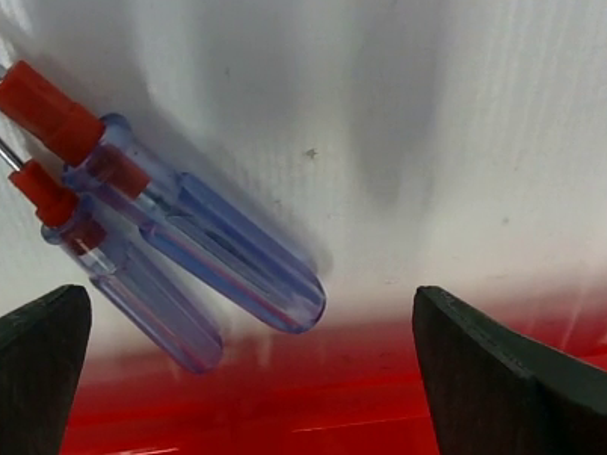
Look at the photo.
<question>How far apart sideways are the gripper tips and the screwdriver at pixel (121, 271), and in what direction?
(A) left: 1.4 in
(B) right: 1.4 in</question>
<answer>A</answer>
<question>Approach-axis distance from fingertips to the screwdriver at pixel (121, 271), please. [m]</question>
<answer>0.012 m.</answer>
